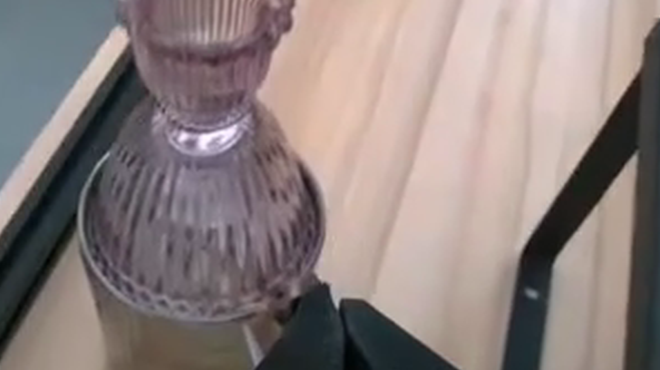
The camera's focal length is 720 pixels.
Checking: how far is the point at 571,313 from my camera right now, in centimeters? ~32 cm
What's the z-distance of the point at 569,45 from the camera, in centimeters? ~43 cm
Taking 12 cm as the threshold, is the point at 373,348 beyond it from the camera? No
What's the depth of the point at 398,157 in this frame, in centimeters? ~36 cm
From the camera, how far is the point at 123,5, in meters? ~0.15 m
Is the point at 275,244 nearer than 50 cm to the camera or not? Yes
